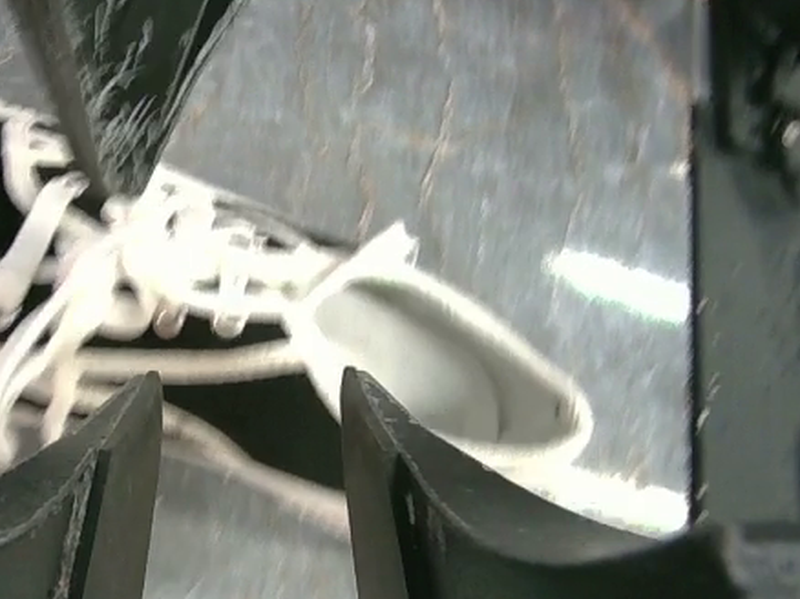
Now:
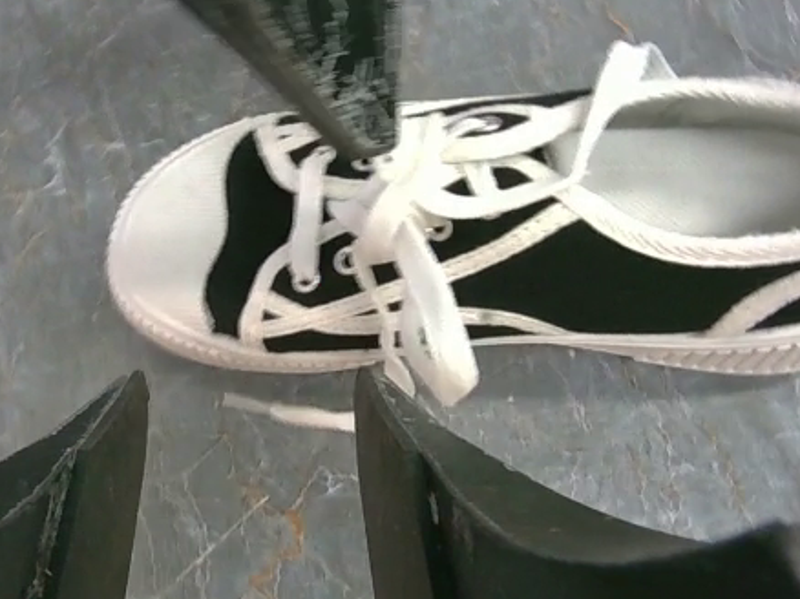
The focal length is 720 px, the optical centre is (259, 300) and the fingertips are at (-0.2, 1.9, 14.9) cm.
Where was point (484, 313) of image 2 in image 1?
[179, 416]
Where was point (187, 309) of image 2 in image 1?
out of view
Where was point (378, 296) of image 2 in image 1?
[75, 360]
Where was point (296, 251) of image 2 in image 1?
[3, 276]
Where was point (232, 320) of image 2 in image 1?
out of view
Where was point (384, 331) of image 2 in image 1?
[65, 400]
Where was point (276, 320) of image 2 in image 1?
out of view
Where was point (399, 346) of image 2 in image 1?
[72, 420]
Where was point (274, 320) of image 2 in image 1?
out of view
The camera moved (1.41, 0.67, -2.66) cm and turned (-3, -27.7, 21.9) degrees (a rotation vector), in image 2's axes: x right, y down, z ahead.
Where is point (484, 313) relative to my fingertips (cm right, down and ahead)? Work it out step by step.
Same point in image 1: (179, 416)
Lens distortion: small
Without the rotation = (179, 416) rotated by (3, 27.7, -21.9) degrees = (578, 338)
Disparity in x = 578 - 484 = 94 px
Pixels from centre = 578 - 259 = 319 px
Depth = (focal length · move right - pixels from centre · move ahead) / disparity = (720 · 1.41 - 319 · (-2.66)) / 94 = (1015.2 - (-848.54)) / 94 = 1863.74 / 94 = 19.8 cm
Right of the camera = (x - centre x) · depth / focal length = (484 - 259) · 19.8 / 720 = 6.2 cm
Down from the camera = (y - centre y) · depth / focal length = (313 - 300) · 19.8 / 720 = 0.4 cm
From the fingertips = (right, down, depth) - fingertips = (6.2, 0.4, 19.8) - (-0.2, 1.9, 14.9) = (6.4, -1.5, 4.9) cm
Between the fingers? no
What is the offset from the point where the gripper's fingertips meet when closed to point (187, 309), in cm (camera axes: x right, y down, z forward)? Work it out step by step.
Same point in image 1: out of view, so can't triangulate
Estimated depth ≈ 24.2 cm
Right of the camera = (x - centre x) · depth / focal length = (187 - 259) · 24.2 / 720 = -2.4 cm
Down from the camera = (y - centre y) · depth / focal length = (309 - 300) · 24.2 / 720 = 0.3 cm
From the fingertips = (right, down, depth) - fingertips = (-2.4, 0.3, 24.2) - (-0.2, 1.9, 14.9) = (-2.2, -1.6, 9.3) cm
Between the fingers? no
